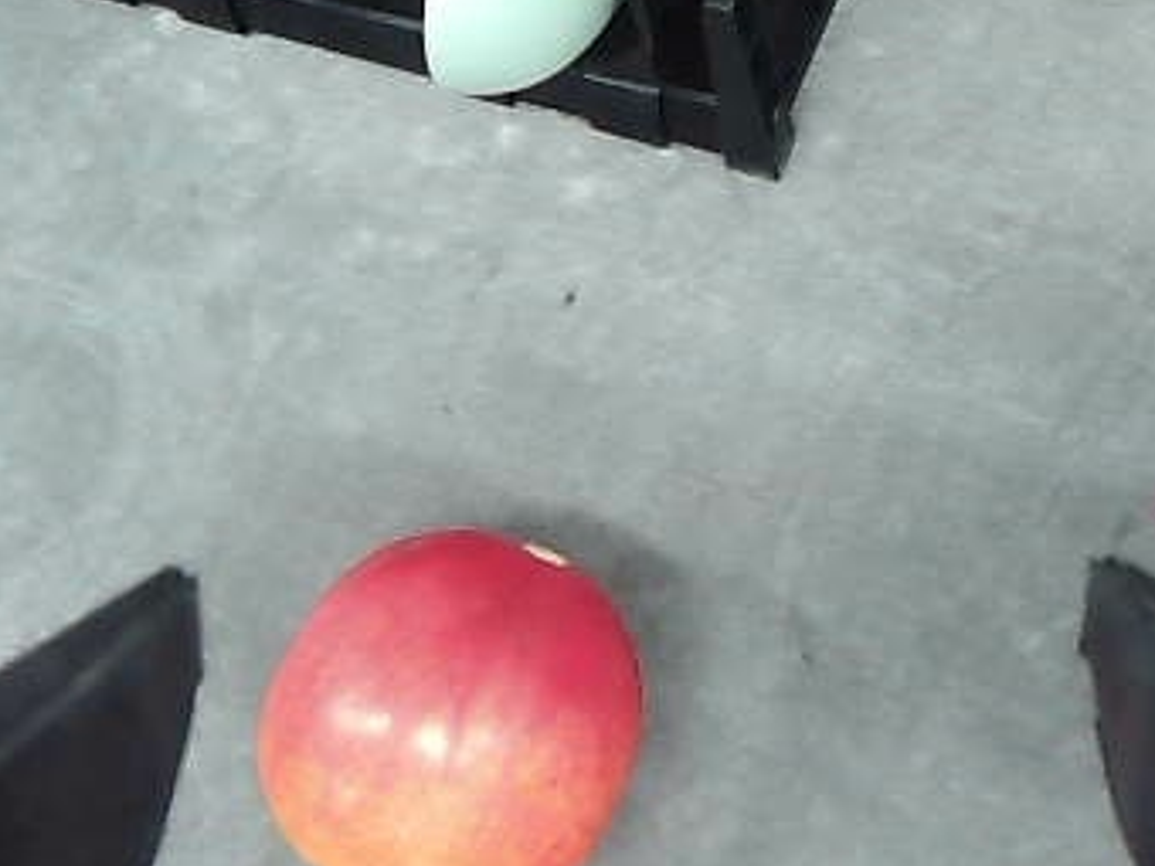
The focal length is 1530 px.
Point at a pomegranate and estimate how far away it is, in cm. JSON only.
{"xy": [453, 725], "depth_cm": 29.7}
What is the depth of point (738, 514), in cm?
37.7
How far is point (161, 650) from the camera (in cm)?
11.2
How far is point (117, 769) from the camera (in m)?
0.105
